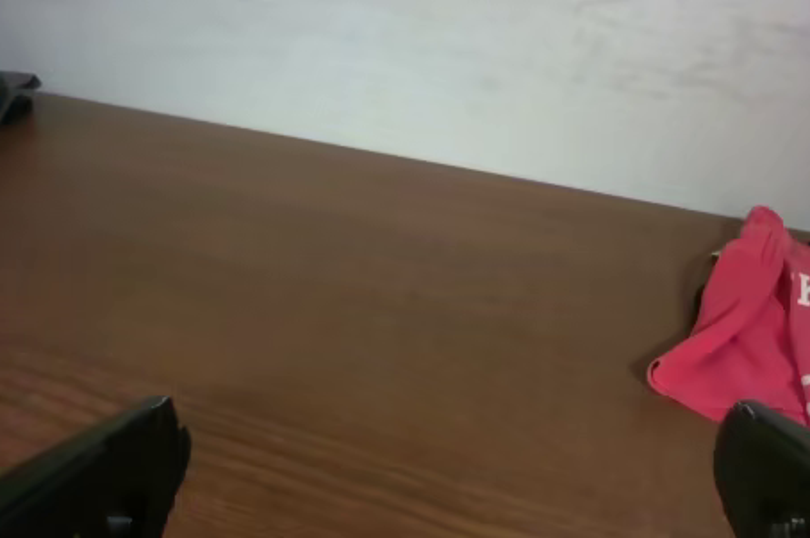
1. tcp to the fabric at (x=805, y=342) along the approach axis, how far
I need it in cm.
22.7 cm
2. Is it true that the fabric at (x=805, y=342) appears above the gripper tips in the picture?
yes
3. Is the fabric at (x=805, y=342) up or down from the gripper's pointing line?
down
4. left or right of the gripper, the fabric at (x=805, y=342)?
right
